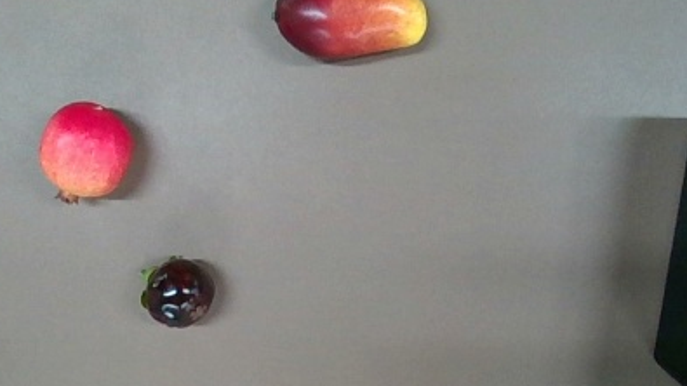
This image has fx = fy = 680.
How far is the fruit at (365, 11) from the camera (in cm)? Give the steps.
Actual size ≈ 11.6 cm
Opposite edges: (278, 26), (422, 2)
Size in the image = √((422 - 278)² + (26 - 2)²) = 146 px
Depth = focal length × actual size / size in the image = 680 × 11.6 / 146 = 54.0 cm
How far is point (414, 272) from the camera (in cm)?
61.5
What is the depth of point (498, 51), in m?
0.574
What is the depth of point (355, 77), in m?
0.583
